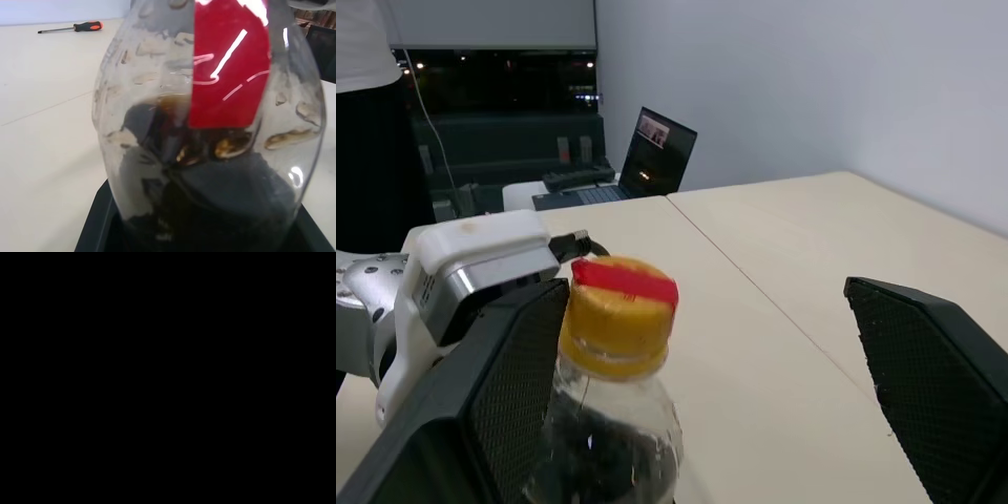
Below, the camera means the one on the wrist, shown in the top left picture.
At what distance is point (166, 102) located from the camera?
129 mm

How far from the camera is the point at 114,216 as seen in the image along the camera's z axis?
74 mm

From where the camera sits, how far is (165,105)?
0.410 ft

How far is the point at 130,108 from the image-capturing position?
19.3cm

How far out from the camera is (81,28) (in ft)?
1.877

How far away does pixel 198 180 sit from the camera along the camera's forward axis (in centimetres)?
8.1

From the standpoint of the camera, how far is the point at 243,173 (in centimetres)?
9.0

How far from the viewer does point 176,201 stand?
0.072 meters

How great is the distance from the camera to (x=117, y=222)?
73 mm
